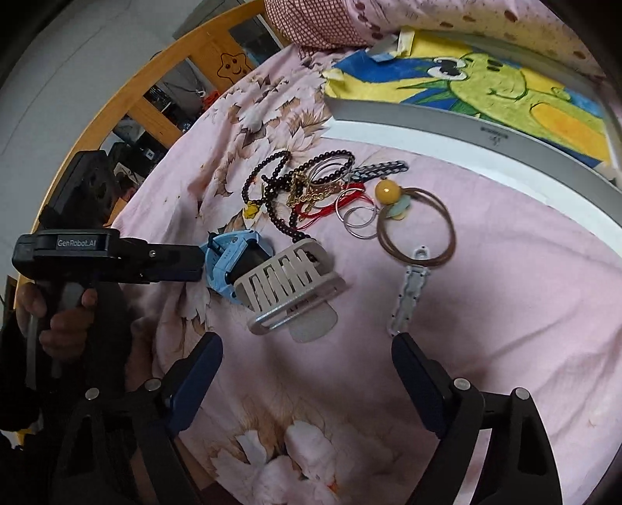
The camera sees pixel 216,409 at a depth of 15.4 cm.
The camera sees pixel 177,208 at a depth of 28.7 cm.
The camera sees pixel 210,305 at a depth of 17.8 cm.
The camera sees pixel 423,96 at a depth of 18.6 cm.
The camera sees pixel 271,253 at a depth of 18.1 cm.
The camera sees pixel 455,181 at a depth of 14.4 cm.
